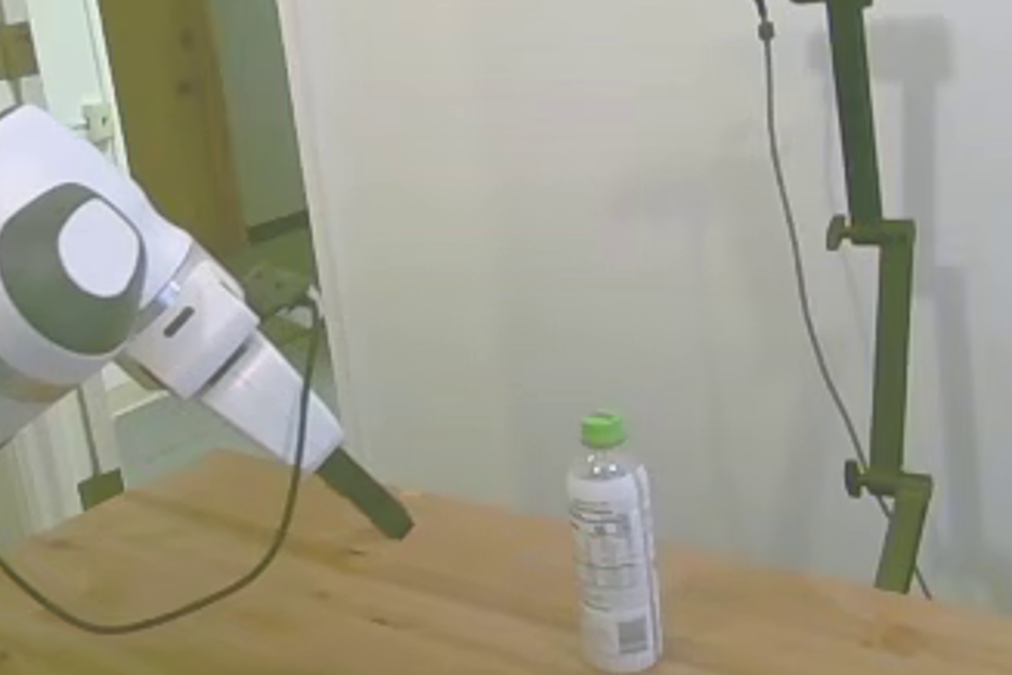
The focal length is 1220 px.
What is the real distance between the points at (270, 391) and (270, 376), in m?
0.009
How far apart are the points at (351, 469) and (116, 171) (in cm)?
22.7
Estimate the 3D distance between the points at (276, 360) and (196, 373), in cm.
4.5
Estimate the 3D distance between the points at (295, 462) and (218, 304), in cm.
9.9
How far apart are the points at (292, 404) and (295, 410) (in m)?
0.004
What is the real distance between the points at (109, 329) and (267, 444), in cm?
11.5
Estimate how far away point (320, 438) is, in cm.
69.0
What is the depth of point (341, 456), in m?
0.741
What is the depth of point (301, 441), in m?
0.686
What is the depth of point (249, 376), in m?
0.678
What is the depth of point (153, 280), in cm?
69.9
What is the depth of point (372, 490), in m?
0.760
